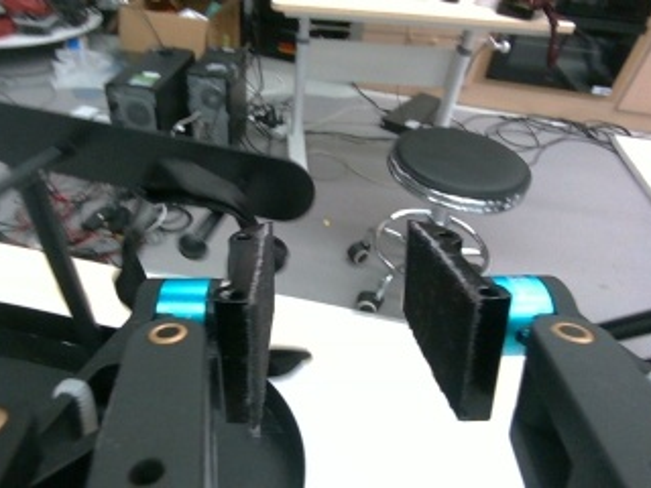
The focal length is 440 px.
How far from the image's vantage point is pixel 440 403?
298 mm

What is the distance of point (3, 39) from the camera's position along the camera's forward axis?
2.017 metres

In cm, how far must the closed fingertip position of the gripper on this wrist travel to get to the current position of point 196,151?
6.9

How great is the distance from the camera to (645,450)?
50 millimetres

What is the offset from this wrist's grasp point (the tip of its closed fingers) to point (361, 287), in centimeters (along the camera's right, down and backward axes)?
(9.9, 12.0, -117.7)

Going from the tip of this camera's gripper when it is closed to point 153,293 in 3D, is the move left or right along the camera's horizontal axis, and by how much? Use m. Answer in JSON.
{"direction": "left", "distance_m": 0.033}

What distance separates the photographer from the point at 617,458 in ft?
0.159

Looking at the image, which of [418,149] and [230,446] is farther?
[418,149]

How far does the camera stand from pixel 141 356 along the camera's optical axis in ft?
0.199

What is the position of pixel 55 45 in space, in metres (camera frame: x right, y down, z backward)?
(-1.471, -1.084, -2.296)

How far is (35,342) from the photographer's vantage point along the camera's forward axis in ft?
0.937

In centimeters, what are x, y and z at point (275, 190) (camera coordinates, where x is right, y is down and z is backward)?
(-1.7, -1.8, -15.1)

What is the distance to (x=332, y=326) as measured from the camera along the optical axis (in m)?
0.337

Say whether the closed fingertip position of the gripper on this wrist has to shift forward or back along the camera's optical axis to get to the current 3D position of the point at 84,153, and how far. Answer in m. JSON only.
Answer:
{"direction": "forward", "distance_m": 0.042}

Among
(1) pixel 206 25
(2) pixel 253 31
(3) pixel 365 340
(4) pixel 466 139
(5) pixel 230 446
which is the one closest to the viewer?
(5) pixel 230 446

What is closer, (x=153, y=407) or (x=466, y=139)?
(x=153, y=407)

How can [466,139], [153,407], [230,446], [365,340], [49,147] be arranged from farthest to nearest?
[466,139] > [365,340] > [230,446] > [49,147] > [153,407]

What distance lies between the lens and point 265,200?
0.153 m

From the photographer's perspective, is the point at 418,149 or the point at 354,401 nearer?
the point at 354,401

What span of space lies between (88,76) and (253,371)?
2460mm

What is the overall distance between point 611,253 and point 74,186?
1.840 m

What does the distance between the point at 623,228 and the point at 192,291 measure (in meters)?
1.943

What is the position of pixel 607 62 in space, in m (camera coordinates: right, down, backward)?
(1.283, -0.834, -2.101)

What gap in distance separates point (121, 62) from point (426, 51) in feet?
5.028

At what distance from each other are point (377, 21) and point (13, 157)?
43.64 inches

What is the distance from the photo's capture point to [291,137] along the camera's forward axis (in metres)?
1.724

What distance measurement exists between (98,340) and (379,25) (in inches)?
84.11
